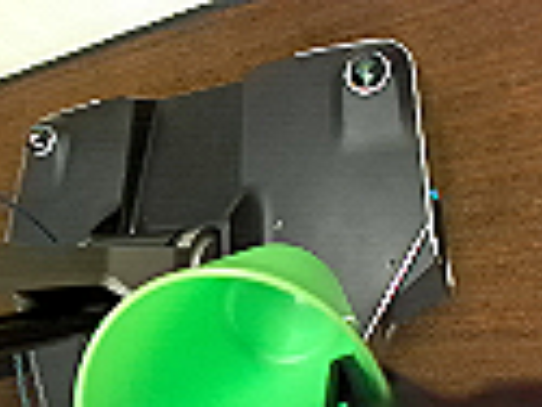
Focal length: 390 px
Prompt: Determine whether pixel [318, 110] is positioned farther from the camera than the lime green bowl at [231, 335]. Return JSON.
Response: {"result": true}

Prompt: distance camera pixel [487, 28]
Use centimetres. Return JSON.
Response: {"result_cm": 58.4}

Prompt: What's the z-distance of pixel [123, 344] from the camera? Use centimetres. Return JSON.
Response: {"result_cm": 13.8}

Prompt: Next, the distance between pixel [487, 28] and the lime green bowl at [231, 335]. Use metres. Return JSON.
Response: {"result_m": 0.630}

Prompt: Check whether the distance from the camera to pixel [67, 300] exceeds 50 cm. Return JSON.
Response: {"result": false}

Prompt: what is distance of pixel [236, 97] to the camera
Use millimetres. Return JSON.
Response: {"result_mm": 599}

